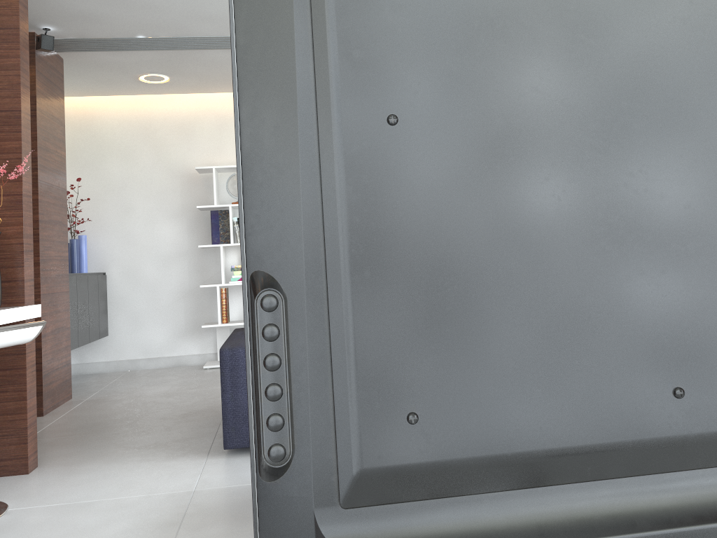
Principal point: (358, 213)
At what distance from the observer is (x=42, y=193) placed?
13.7 ft

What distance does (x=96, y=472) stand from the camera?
9.10 ft

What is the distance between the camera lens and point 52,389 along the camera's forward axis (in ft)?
13.7

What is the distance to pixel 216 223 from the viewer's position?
18.7 feet

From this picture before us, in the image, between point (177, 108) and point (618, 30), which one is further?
point (177, 108)

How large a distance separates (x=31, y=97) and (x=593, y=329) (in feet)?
14.7

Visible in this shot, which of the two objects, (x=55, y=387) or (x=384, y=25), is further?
(x=55, y=387)

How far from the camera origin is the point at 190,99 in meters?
5.98

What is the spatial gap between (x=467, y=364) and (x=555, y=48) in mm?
246

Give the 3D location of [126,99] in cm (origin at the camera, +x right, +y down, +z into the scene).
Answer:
(-222, -109, 591)

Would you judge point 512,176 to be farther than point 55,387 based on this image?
No

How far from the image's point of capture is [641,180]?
0.47 meters

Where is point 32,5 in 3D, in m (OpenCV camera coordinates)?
(-2.00, -1.27, 3.79)

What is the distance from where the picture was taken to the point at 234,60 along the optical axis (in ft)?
1.55

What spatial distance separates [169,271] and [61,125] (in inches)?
69.2

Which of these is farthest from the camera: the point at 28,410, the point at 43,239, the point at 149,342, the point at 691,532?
the point at 149,342

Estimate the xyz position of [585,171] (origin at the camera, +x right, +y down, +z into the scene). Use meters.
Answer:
(0.17, -0.03, 0.47)

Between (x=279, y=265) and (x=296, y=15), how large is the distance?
185mm

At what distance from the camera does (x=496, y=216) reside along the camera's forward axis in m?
0.45

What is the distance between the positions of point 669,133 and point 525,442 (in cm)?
26

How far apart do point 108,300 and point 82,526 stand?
382 centimetres

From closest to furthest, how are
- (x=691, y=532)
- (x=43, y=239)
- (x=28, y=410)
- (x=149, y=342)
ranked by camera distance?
(x=691, y=532)
(x=28, y=410)
(x=43, y=239)
(x=149, y=342)

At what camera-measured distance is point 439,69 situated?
0.46 metres
